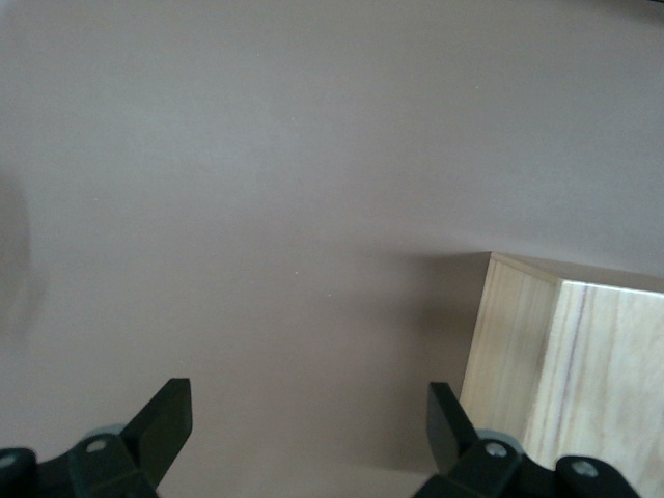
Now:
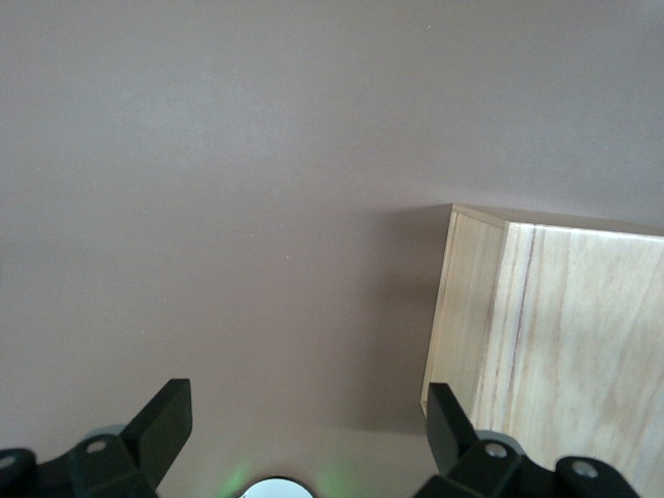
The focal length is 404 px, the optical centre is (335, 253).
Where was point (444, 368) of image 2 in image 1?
[481, 413]
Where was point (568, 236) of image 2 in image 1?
[617, 294]
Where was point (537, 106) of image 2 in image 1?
[575, 164]
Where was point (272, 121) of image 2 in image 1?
[324, 166]
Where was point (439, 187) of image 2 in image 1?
[479, 235]
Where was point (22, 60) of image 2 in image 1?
[94, 98]
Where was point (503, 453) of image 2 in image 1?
on the gripper
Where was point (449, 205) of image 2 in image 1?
[488, 253]
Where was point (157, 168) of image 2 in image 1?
[210, 204]
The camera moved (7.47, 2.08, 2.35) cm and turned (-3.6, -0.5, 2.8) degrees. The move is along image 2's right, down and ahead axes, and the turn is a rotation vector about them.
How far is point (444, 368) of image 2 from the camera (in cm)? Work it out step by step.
In image 1: (481, 413)
Lens distortion: small
With the camera's turn undone = (481, 413) rotated by (3.6, 0.5, -2.8) degrees = (489, 378)
Disparity in x = 489 - 444 = 45 px
Pixels from centre = 489 - 335 = 154 px
Depth = (focal length * move right - pixels from centre * move ahead) / disparity = (404 * 7.47 - 154 * 2.35) / 45 = (3017.88 - 361.9) / 45 = 2655.98 / 45 = 59.0 cm
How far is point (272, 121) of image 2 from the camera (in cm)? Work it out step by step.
In image 1: (324, 166)
Lens distortion: small
With the camera's turn undone = (324, 166) rotated by (3.6, 0.5, -2.8) degrees = (322, 140)
Disparity in x = 322 - 272 = 50 px
Pixels from centre = 322 - 335 = -13 px
Depth = (focal length * move right - pixels from centre * move ahead) / disparity = (404 * 7.47 - (-13) * 2.35) / 50 = (3017.88 - (-30.55)) / 50 = 3048.43 / 50 = 61.0 cm
